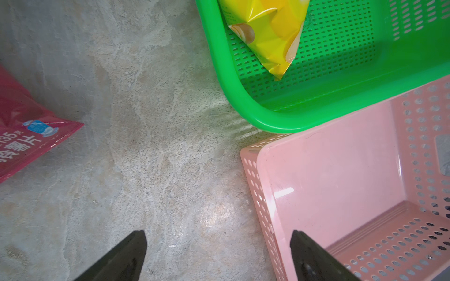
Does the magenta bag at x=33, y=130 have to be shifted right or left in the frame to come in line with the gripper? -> Right
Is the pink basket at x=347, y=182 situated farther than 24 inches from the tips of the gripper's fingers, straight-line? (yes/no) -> No
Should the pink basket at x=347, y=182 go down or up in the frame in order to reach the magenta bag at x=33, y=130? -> Up
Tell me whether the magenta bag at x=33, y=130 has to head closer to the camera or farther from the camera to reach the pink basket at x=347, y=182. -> Farther
